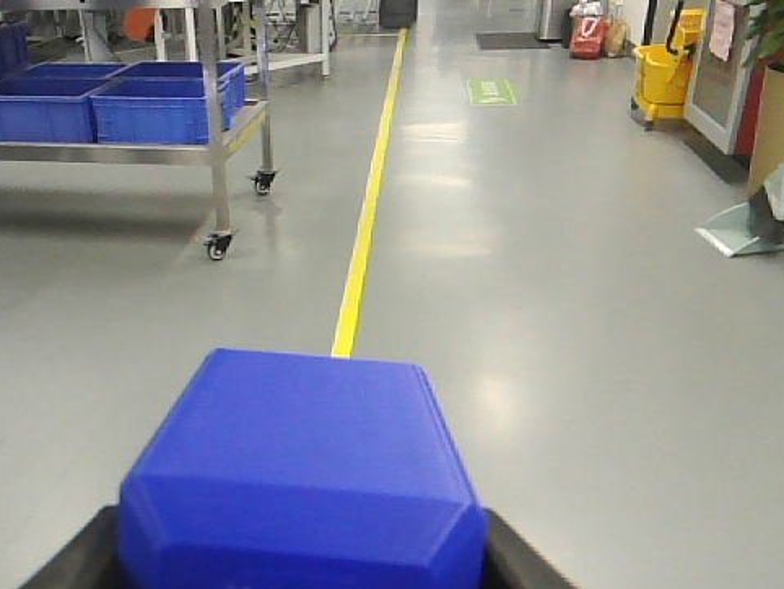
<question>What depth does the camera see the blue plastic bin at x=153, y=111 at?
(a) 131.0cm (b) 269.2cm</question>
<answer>(b)</answer>
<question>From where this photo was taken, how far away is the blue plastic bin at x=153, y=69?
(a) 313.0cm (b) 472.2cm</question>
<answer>(a)</answer>
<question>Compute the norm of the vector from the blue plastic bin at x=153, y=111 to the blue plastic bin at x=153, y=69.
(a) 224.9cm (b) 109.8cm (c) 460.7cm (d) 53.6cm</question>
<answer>(d)</answer>
